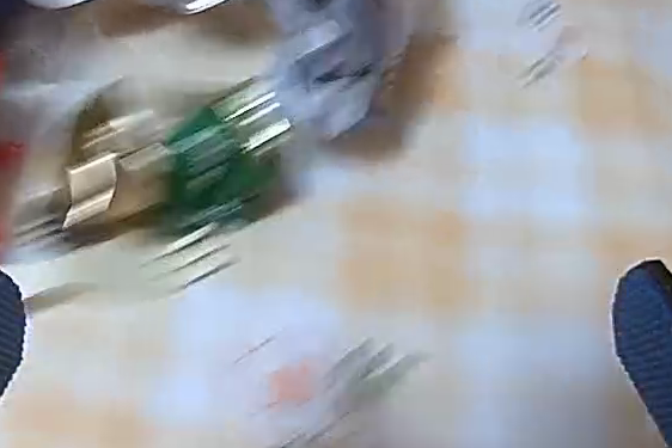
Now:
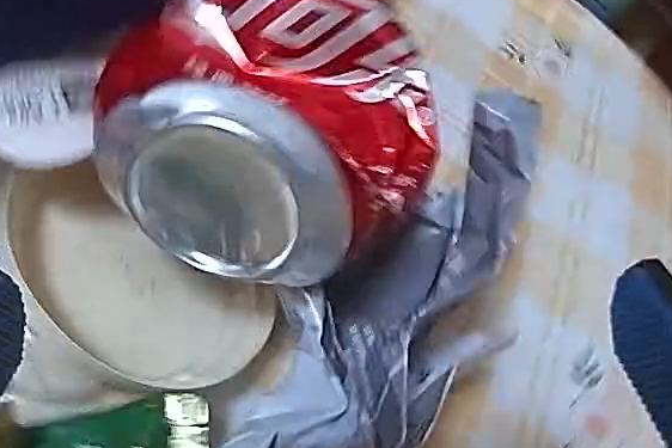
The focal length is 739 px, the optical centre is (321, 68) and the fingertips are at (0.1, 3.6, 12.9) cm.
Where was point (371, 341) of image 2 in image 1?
out of view
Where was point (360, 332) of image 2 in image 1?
[336, 0]
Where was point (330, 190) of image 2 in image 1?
out of view
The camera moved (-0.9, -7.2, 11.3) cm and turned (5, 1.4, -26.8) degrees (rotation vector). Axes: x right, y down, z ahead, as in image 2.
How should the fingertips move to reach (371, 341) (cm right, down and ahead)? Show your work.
Same point in image 1: out of view, so can't triangulate
Depth ≈ 17.9 cm
Right of the camera ≈ 1.3 cm
Down from the camera ≈ 7.0 cm
Offset = (right, down, depth) − fingertips = (1.3, 7.0, 17.9) − (0.1, 3.6, 12.9) = (1.2, 3.4, 5.0) cm
Is that point where the fingertips would close? no
